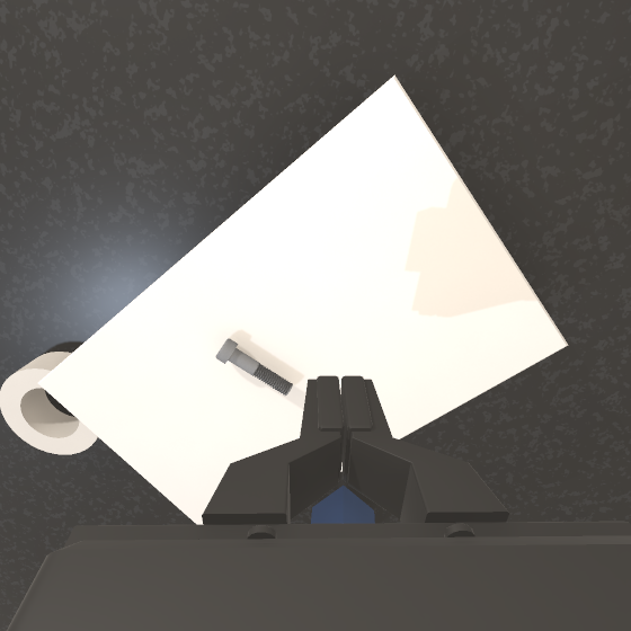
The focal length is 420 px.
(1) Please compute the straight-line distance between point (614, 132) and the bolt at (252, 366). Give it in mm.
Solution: Close to 175 millimeters.
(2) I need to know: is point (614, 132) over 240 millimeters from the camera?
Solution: No
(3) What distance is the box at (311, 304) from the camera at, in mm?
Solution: Close to 159 millimeters.
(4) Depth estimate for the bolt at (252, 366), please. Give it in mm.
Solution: Somewhere near 163 millimeters.
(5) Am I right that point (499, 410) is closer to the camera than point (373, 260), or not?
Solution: No
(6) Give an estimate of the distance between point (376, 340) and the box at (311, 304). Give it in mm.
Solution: The distance is about 29 millimeters.
